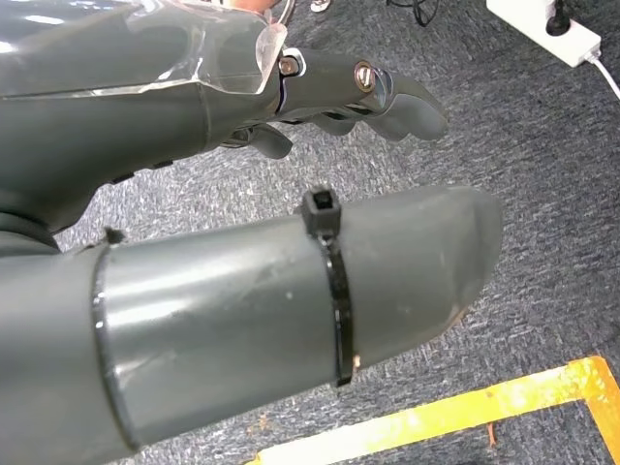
camera range to the surface at (552, 144) (centimeters): 60.8
the surface at (611, 256) range from camera (centimeters): 52.4
camera depth of the surface at (495, 156) (centimeters): 64.0
